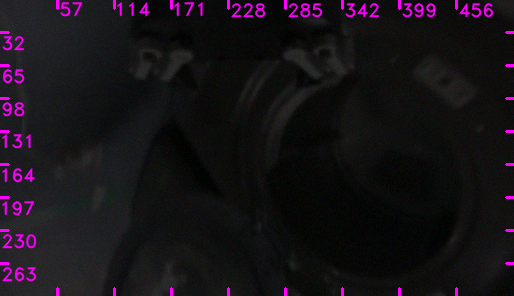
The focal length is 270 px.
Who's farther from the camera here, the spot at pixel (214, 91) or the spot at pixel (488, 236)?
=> the spot at pixel (214, 91)
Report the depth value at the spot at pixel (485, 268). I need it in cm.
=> 36.3 cm
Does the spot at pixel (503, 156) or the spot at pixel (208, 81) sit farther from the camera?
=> the spot at pixel (208, 81)
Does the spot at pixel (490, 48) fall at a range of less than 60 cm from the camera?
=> yes
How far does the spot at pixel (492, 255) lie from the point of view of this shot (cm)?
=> 35.8 cm
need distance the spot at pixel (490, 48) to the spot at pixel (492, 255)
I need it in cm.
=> 27.8 cm
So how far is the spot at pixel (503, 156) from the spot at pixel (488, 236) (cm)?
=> 11.1 cm
